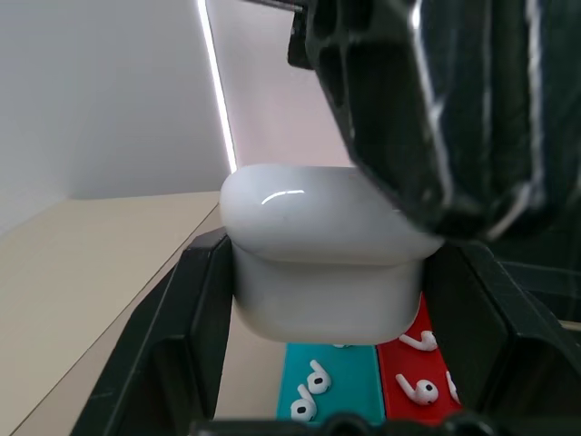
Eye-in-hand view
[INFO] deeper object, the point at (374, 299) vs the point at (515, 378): The point at (374, 299)
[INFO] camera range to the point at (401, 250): 2.9 in
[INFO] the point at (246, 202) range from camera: 2.9 in
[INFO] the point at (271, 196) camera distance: 2.9 in
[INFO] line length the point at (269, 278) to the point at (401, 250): 1.2 in
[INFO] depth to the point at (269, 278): 3.3 in
